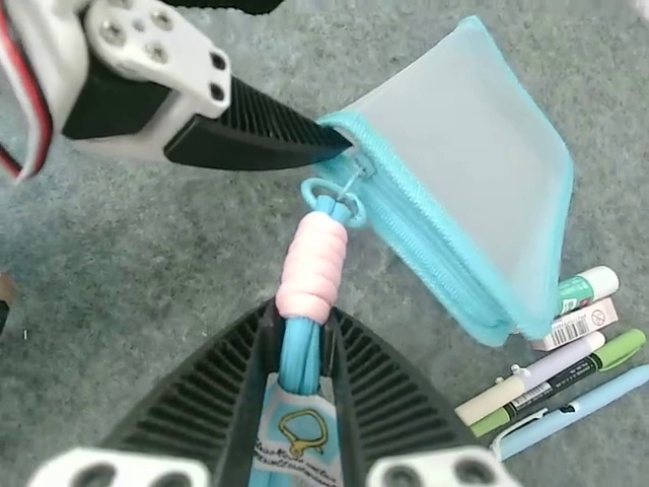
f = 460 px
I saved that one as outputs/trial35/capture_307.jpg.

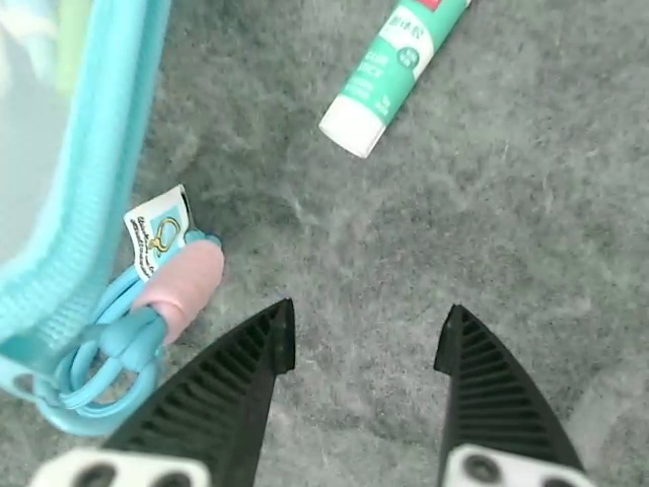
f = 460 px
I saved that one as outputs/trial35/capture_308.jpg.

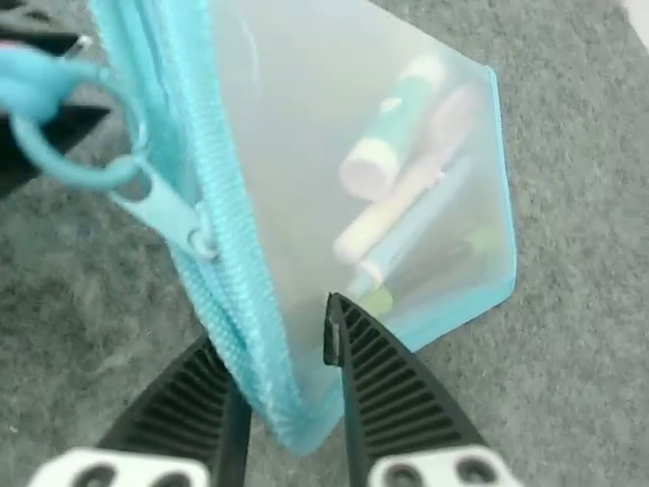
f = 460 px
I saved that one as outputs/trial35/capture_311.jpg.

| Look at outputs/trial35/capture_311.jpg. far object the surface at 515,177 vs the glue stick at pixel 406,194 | The surface at 515,177. |
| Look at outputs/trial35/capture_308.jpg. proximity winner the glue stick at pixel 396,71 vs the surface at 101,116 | The surface at 101,116. |
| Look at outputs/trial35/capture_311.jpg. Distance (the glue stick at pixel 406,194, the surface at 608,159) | 18.9 cm. |
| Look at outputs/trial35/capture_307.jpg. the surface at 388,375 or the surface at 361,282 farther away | The surface at 361,282. |
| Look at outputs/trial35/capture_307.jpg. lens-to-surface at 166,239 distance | 27.0 cm. |
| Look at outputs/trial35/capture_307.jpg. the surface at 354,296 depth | 28.3 cm. |
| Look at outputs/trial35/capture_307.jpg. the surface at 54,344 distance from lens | 24.7 cm. |
